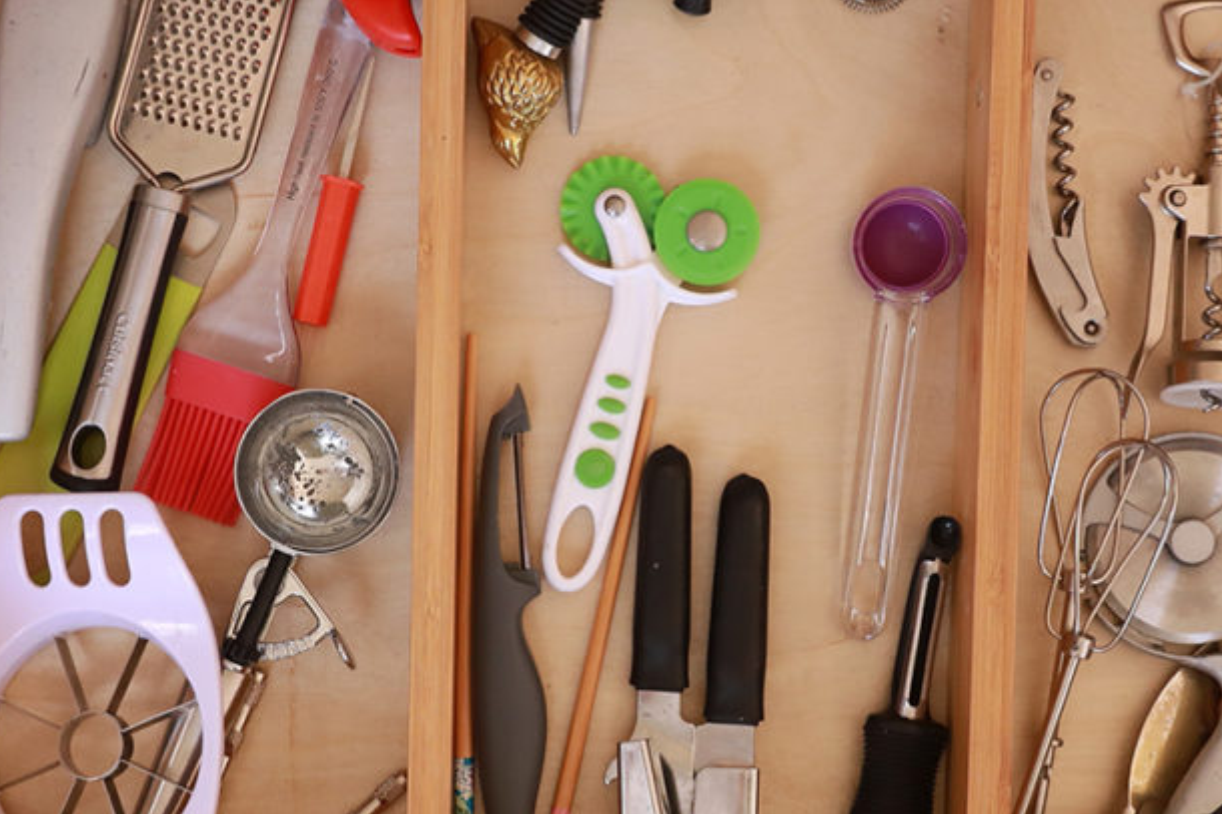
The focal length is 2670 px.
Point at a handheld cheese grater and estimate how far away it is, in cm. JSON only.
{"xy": [185, 117], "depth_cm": 101.4}
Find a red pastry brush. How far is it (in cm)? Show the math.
Location: (249, 309)
Edges: (179, 506), (347, 11)
Size in the image = √((347 - 179)² + (506 - 11)²) = 523 px
Actual size ≈ 19.9 cm
Depth = focal length · actual size / size in the image = 2670 · 19.9 / 523 = 101.6 cm
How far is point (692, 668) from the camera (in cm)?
102.6
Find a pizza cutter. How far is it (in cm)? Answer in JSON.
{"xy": [1214, 634], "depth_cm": 101.6}
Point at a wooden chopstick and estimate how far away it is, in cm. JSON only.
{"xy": [577, 732], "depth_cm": 100.9}
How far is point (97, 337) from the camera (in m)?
1.006
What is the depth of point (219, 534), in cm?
101.9
